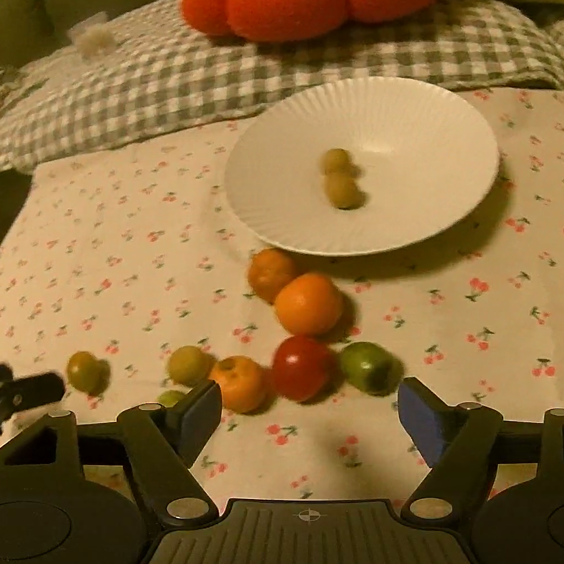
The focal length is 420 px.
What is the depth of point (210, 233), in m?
0.334
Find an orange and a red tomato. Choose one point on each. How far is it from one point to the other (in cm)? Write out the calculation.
Orange: pixel (308, 305), depth ≈ 24.1 cm
Red tomato: pixel (305, 365), depth ≈ 22.5 cm
Offset across the image ≈ 3.2 cm
Depth offset = 24.1 − 22.5 = 1.6 cm
Distance = √(offset across the image² + depth offset²) = √(3.2² + 1.6²) = 3.6 cm
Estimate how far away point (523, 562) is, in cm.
4.2
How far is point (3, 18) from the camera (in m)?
0.755
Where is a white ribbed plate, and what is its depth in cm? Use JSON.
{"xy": [425, 153], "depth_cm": 31.9}
